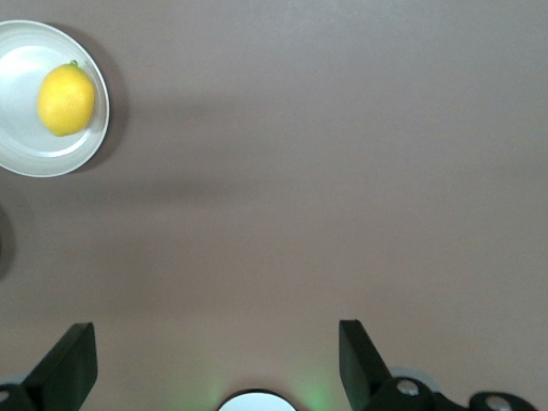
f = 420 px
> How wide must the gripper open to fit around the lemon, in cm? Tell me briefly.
Maybe 7.0 cm.
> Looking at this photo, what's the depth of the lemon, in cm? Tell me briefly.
Looks like 48.1 cm.
